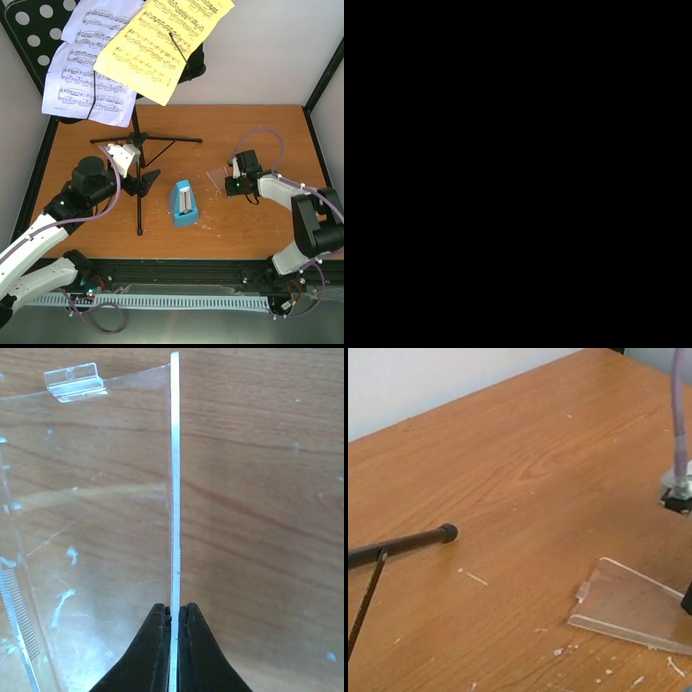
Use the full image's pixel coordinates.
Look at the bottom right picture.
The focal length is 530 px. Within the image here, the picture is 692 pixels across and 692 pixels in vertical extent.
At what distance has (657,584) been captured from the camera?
1.643ft

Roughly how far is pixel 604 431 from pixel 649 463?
0.08 meters

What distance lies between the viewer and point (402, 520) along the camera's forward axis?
1.819 feet

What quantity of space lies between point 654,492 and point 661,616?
0.576 ft

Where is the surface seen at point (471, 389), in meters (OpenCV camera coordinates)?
(-0.069, -0.186, 0.755)

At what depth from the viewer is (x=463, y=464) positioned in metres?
0.63

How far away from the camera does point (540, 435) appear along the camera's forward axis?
68.0 centimetres

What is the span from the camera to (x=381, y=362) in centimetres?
63.2

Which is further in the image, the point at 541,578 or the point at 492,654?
the point at 541,578

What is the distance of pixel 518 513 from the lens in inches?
22.38

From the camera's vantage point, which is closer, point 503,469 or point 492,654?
point 492,654

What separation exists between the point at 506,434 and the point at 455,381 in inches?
4.68

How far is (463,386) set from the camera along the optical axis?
74.3 cm

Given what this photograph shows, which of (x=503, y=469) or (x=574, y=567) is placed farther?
(x=503, y=469)

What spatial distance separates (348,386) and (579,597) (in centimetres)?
36.5

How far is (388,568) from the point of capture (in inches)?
19.85

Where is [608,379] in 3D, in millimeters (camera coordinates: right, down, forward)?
(134, -212, 798)
